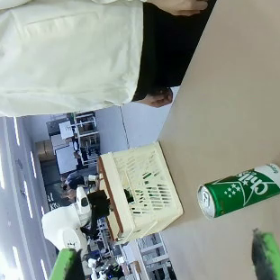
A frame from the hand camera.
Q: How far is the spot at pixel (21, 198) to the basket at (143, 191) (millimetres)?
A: 4951 mm
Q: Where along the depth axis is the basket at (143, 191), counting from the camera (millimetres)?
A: 982 mm
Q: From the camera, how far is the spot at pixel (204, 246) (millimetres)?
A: 869 mm
